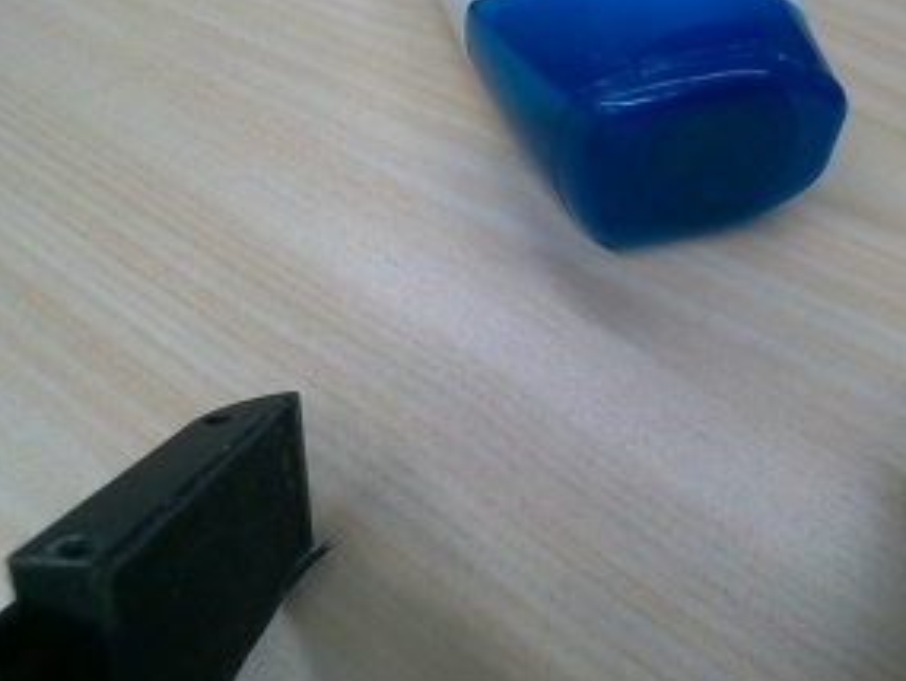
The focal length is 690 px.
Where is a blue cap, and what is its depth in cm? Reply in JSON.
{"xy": [659, 109], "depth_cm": 9.5}
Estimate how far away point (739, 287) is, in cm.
11.7
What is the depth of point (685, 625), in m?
0.092
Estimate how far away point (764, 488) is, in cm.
10.1
